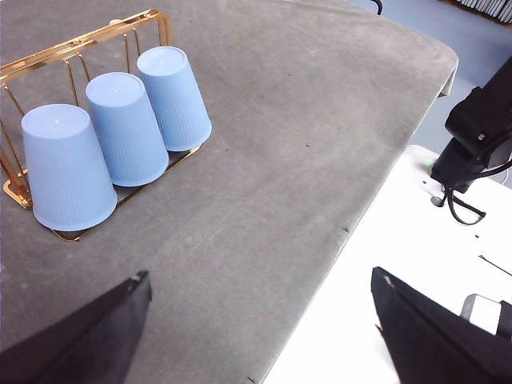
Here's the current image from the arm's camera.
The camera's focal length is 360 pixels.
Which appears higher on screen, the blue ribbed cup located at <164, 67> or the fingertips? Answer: The blue ribbed cup located at <164, 67> is higher in the shot.
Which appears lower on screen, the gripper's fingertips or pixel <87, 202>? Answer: In the image, the gripper's fingertips appear lower than pixel <87, 202>.
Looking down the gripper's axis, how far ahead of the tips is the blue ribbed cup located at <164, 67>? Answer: 32.0 cm forward.
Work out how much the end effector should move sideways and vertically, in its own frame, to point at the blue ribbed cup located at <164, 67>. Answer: Move the gripper 10.9 cm to the left and 5.9 cm up.
